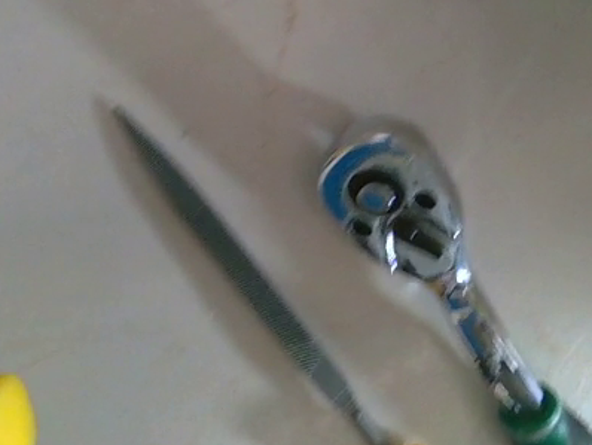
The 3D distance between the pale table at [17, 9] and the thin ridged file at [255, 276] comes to 7.8 cm.
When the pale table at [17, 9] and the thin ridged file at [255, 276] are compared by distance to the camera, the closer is the pale table.
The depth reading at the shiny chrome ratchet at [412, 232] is 13.3 cm.
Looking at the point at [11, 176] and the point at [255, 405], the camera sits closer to the point at [11, 176].
